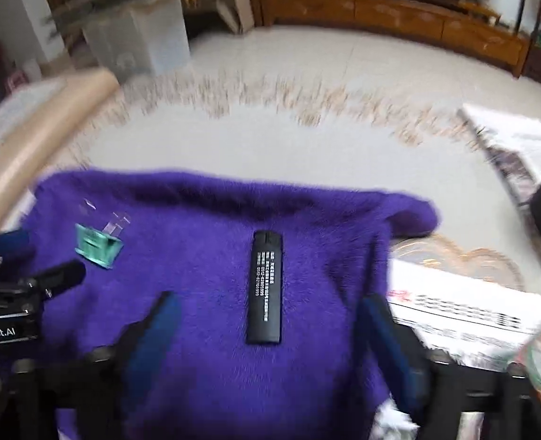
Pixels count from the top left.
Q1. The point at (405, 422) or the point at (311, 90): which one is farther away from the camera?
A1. the point at (311, 90)

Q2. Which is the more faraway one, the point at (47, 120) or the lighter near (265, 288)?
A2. the point at (47, 120)

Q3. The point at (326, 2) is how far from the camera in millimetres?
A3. about 1396 mm

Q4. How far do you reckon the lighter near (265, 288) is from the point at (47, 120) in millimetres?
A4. about 421 mm

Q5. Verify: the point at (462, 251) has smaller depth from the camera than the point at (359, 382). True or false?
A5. false

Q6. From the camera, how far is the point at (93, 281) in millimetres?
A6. about 204 mm

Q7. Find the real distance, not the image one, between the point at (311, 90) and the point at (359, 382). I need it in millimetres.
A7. about 327 mm

